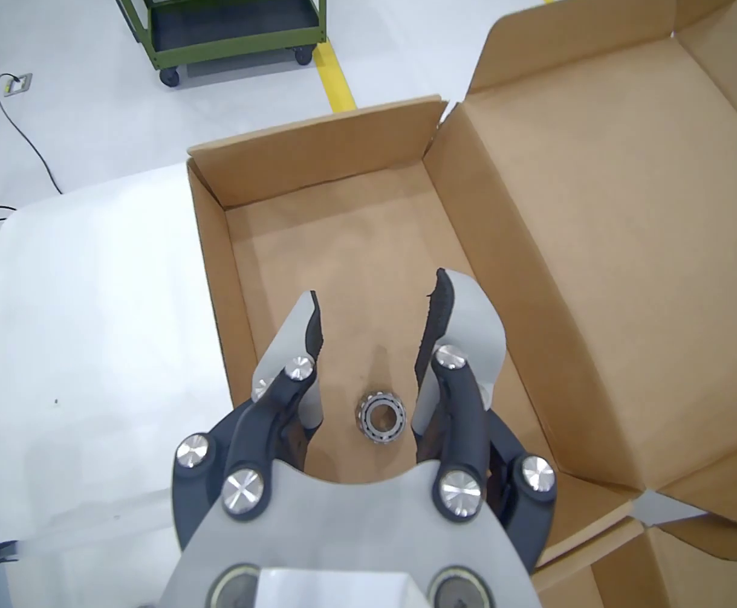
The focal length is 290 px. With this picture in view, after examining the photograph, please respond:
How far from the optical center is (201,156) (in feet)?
0.654

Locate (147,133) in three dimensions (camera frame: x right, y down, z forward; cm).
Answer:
(-80.2, -61.5, 96.1)

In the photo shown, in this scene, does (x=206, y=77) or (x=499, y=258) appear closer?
(x=499, y=258)

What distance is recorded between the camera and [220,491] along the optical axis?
2.63 inches

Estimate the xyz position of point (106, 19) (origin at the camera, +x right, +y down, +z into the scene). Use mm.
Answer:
(-1241, -1344, 1118)

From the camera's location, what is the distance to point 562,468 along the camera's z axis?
0.209 metres

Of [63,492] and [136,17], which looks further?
[136,17]

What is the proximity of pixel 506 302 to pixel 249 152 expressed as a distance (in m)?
0.229

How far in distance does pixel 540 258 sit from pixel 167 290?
294 millimetres

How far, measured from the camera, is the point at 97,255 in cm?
24.3

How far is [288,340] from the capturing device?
0.321ft

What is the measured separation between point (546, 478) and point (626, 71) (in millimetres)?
313

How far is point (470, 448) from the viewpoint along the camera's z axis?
65 millimetres

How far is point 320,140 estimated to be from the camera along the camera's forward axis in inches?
8.64

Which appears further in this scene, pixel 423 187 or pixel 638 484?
pixel 423 187

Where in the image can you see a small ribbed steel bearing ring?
(383, 417)

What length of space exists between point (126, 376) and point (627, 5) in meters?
0.482

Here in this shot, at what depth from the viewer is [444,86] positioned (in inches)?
43.73
